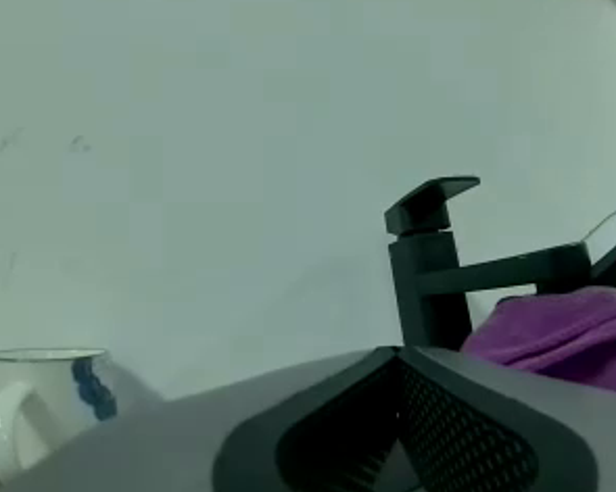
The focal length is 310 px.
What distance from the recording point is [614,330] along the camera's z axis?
0.280 feet

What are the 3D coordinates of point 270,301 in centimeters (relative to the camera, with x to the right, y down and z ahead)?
(-3.0, 4.4, 25.7)

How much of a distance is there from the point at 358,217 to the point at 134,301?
0.20 metres

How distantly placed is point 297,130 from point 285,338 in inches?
7.35

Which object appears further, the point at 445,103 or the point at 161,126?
the point at 445,103

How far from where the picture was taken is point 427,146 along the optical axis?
327 millimetres

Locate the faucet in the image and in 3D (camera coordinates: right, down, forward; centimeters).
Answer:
(435, 265), at (9.2, 1.6, 21.9)

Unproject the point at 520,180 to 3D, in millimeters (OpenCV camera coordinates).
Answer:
(289, -86, 358)

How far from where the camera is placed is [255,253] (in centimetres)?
26.2

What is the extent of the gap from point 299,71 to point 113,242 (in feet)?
0.77

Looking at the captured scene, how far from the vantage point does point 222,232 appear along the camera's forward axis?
0.26m

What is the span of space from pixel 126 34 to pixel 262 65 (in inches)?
5.61

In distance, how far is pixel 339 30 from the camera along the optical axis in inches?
13.09

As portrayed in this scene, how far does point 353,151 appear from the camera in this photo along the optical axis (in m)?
0.30

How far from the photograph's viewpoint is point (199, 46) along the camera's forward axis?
0.28 meters

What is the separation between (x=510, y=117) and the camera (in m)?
0.38

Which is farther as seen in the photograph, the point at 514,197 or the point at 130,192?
the point at 514,197

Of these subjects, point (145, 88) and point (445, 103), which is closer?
point (145, 88)
